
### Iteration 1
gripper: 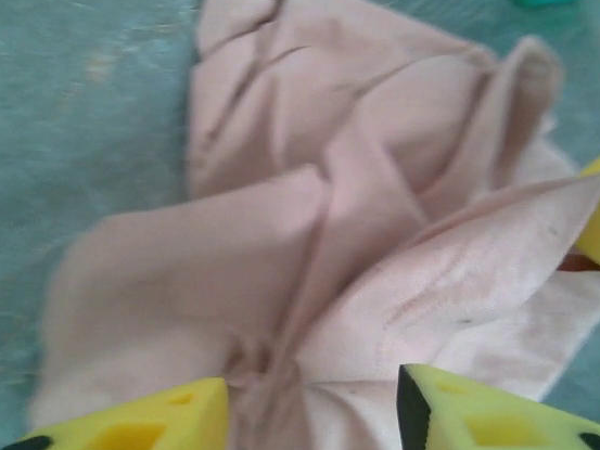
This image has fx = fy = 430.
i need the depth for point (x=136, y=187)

~20.8 centimetres


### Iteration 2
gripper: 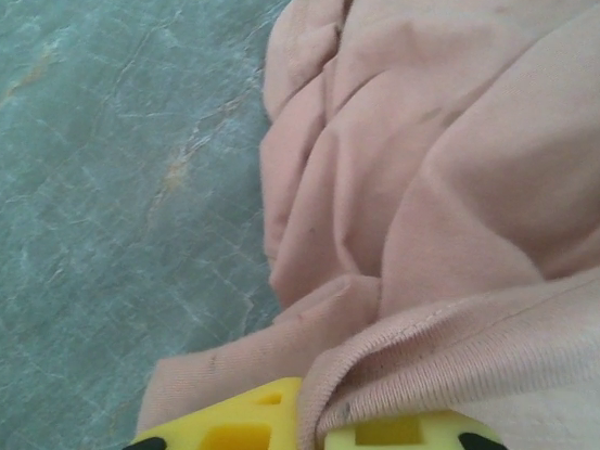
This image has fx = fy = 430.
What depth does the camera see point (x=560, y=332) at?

~6.5 centimetres

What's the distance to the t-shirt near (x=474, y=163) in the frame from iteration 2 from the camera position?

~13.8 centimetres

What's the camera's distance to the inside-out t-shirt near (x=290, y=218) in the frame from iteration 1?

~15.6 centimetres

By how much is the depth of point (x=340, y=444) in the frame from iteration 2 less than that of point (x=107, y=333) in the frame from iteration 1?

9.6 centimetres

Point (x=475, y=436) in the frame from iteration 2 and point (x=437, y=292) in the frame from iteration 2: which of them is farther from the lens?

point (x=437, y=292) in the frame from iteration 2

